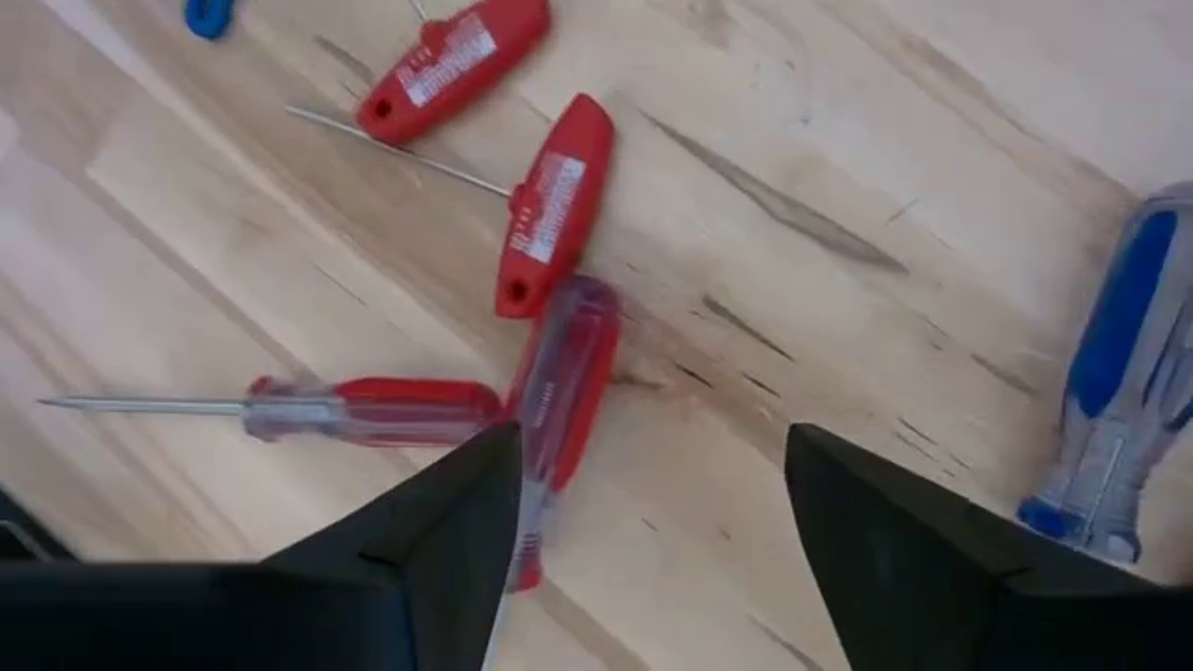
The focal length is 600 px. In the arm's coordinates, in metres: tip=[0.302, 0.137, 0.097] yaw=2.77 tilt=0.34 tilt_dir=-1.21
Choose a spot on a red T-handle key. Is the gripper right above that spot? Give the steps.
Red T-handle key: at (474, 45)
Going straight down, the gripper lands at: (698, 362)
Gap right in the image ~ -0.073 m
Gap up in the image ~ 0.105 m
Image right, in the arm's axes = (cos(yaw), sin(yaw)) = (cos(2.77), sin(2.77)) = (-0.932, 0.363)
Image up, in the arm's axes = (-sin(yaw), cos(yaw)) = (-0.363, -0.932)
Move = gap right * image right + gap up * image up = -0.073 * (-0.932, 0.363) + 0.105 * (-0.363, -0.932) = (0.030, -0.124) m
Target = tip + move = (0.302, 0.137) + (0.030, -0.124) = (0.332, 0.013) m
Length of the move = sqrt(0.030**2 + (-0.124)**2) = 0.128 m
Lined up (within 0.02 m)? 0.128 >= 0.02, so no
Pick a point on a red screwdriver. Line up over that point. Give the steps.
Red screwdriver: at (375, 410)
Going straight down, the gripper lands at: (698, 362)
Gap right in the image ~ -0.109 m
Gap up in the image ~ -0.018 m
Image right, in the arm's axes = (cos(yaw), sin(yaw)) = (cos(2.77), sin(2.77)) = (-0.932, 0.363)
Image up, in the arm's axes = (-sin(yaw), cos(yaw)) = (-0.363, -0.932)
Move = gap right * image right + gap up * image up = -0.109 * (-0.932, 0.363) + (-0.018) * (-0.363, -0.932) = (0.108, -0.023) m
Target = tip + move = (0.302, 0.137) + (0.108, -0.023) = (0.410, 0.114) m
Length of the move = sqrt(0.108**2 + (-0.023)**2) = 0.110 m
Already lined up (within 0.02 m)? 0.110 >= 0.02, so no
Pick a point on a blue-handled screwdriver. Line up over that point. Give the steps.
Blue-handled screwdriver: at (1128, 390)
Going straight down, the gripper lands at: (698, 362)
Gap right in the image ~ 0.121 m
Gap up in the image ~ -0.002 m
Image right, in the arm's axes = (cos(yaw), sin(yaw)) = (cos(2.77), sin(2.77)) = (-0.932, 0.363)
Image up, in the arm's axes = (-sin(yaw), cos(yaw)) = (-0.363, -0.932)
Move = gap right * image right + gap up * image up = 0.121 * (-0.932, 0.363) + (-0.002) * (-0.363, -0.932) = (-0.112, 0.046) m
Target = tip + move = (0.302, 0.137) + (-0.112, 0.046) = (0.190, 0.183) m
Length of the move = sqrt((-0.112)**2 + 0.046**2) = 0.121 m
Already lined up (within 0.02 m)? 0.121 >= 0.02, so no
